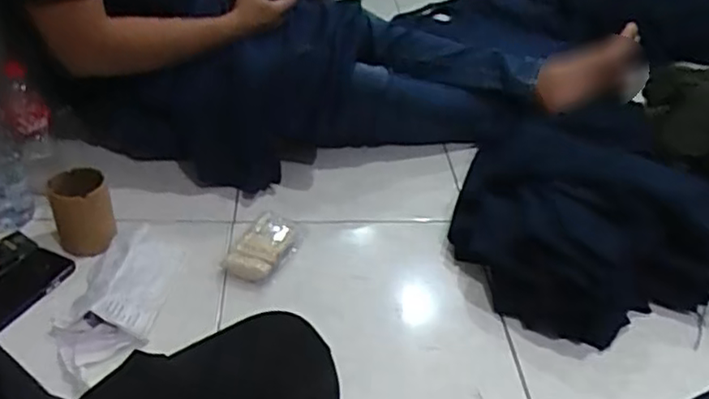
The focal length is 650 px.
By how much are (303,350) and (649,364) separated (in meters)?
0.502

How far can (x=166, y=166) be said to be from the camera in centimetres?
114.9

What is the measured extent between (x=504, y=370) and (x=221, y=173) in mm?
602

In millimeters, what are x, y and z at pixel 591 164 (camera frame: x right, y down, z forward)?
(393, -58, 1076)

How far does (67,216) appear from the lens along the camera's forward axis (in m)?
0.952

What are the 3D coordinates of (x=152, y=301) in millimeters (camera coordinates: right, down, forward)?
(-265, 134, 852)

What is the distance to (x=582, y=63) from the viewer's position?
135.8cm

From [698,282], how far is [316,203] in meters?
0.601

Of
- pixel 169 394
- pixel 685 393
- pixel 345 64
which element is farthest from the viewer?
pixel 345 64

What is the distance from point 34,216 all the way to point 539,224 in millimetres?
771

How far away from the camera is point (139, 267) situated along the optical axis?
0.928m

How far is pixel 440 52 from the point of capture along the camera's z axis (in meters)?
1.260

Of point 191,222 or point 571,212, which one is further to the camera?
point 191,222

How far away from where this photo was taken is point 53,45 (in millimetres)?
1032

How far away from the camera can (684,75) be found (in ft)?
5.160

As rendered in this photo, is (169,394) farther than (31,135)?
No

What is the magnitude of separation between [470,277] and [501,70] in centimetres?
52.6

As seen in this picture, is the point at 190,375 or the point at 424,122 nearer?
the point at 190,375

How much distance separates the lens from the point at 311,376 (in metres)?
0.621

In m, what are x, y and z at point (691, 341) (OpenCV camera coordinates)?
(0.476, 0.201, 0.918)

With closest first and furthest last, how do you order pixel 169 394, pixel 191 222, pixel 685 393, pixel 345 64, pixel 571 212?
1. pixel 169 394
2. pixel 685 393
3. pixel 571 212
4. pixel 191 222
5. pixel 345 64

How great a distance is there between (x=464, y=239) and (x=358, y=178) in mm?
252

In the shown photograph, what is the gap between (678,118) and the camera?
1.173 metres
